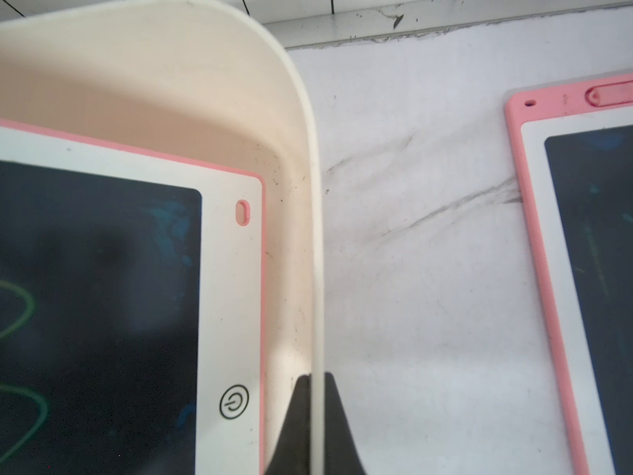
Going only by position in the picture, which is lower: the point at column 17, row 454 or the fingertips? the point at column 17, row 454
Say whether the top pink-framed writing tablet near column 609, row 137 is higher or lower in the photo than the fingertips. higher
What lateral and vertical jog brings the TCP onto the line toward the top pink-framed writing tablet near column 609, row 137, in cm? right: 12.9 cm, then up: 7.2 cm
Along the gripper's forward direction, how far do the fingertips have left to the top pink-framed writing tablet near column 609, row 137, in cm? around 6.2 cm
